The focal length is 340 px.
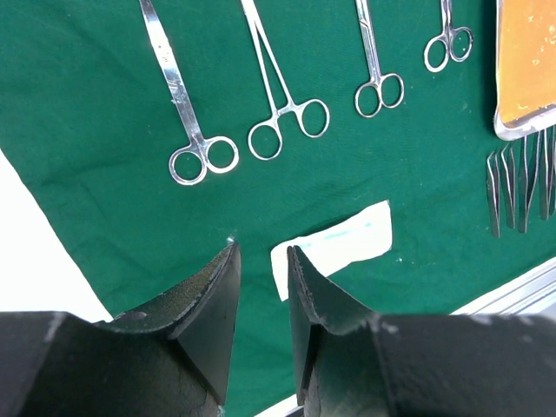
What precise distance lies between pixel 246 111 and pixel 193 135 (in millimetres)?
43

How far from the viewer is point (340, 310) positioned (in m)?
0.077

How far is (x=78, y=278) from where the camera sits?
0.255 metres

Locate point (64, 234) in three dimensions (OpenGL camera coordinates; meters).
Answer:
(-0.150, -0.016, -0.241)

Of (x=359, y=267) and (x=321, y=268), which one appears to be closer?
(x=321, y=268)

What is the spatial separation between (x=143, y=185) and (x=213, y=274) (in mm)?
167

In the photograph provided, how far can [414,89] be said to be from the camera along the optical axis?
0.981 feet

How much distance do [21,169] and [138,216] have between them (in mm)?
78

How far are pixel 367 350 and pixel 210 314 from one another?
0.194ft

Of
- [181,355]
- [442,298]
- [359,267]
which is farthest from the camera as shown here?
[442,298]

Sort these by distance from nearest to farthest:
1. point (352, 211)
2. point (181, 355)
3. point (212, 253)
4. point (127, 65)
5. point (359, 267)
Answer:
1. point (181, 355)
2. point (127, 65)
3. point (212, 253)
4. point (352, 211)
5. point (359, 267)

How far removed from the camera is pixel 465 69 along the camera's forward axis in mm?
309

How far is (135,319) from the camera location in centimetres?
7.0

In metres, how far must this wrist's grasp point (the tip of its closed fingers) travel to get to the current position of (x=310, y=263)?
0.037

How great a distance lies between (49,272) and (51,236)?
0.094ft

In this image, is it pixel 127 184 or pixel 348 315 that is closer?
pixel 348 315

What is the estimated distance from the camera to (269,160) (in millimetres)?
276

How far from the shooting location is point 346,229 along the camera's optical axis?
0.324 meters

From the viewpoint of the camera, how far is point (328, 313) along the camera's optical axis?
0.076 meters

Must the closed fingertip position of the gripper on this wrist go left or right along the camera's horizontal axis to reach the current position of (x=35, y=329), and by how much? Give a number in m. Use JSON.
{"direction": "left", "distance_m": 0.018}

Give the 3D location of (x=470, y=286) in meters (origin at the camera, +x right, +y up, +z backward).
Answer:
(0.245, -0.093, -0.427)

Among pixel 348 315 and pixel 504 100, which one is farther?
pixel 504 100

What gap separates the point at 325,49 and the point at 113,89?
0.510 feet

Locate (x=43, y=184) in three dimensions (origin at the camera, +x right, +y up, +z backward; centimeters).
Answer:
(-15.6, 1.9, -22.6)

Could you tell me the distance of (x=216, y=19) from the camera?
22.7cm

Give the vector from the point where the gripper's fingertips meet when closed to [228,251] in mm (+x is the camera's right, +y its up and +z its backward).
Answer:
(-14, 2, 16)

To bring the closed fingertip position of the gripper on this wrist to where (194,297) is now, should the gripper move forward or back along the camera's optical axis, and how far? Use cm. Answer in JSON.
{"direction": "back", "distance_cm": 6.3}
